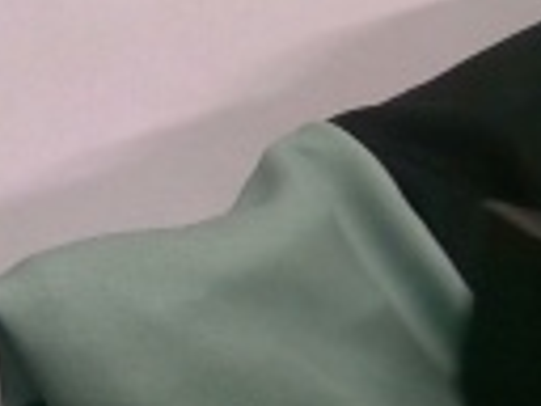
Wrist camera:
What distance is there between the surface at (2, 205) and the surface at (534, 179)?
Approx. 9.0 cm
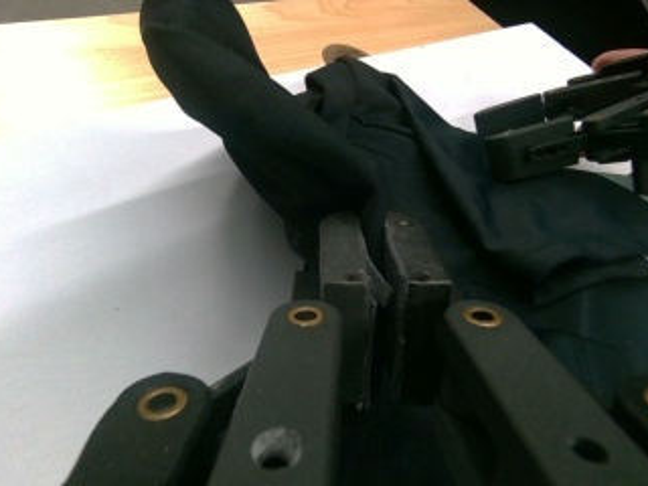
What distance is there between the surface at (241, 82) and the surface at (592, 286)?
Approx. 15.9 cm
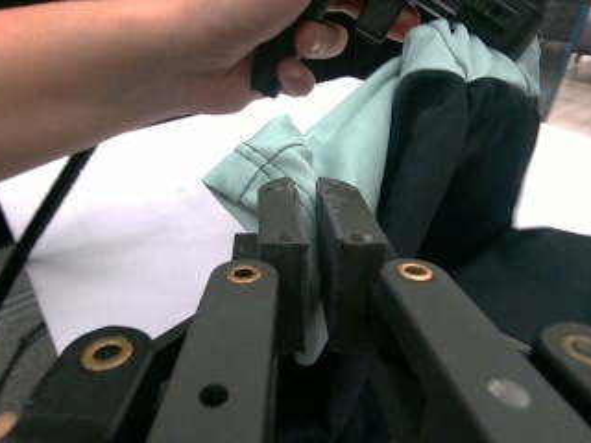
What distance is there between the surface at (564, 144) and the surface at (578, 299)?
Approx. 26.7 cm
